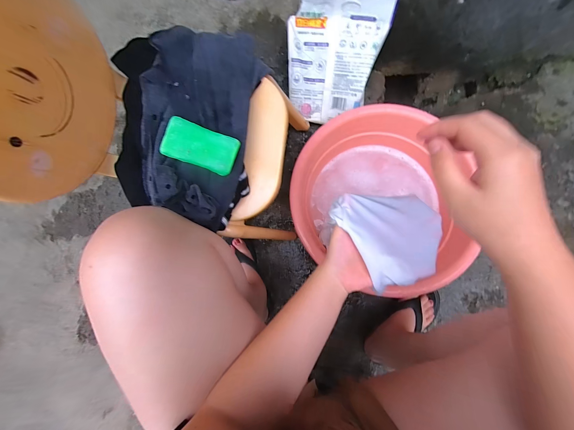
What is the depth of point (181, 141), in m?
0.34
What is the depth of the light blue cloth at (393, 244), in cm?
32.9
